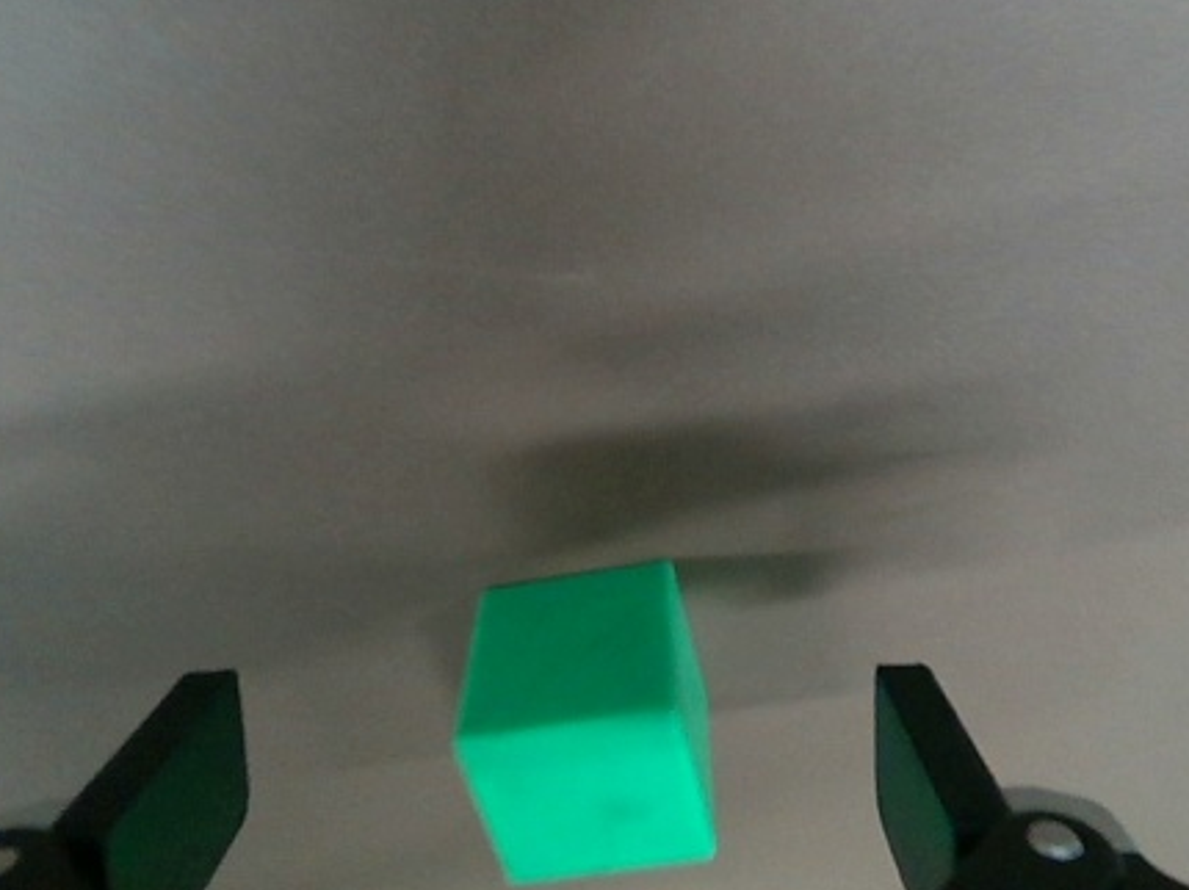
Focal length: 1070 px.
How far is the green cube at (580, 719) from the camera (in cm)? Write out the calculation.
Physical size ≈ 4.6 cm
Endpoints: (560, 578), (602, 871)
Size in pixels = √((602 − 560)² + (871 − 578)²) = 296 px
Depth = focal length × physical size / size in pixels = 1070 × 4.6 / 296 = 16.6 cm
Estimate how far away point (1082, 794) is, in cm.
21.3
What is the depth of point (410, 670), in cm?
19.8
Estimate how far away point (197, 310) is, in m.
0.17
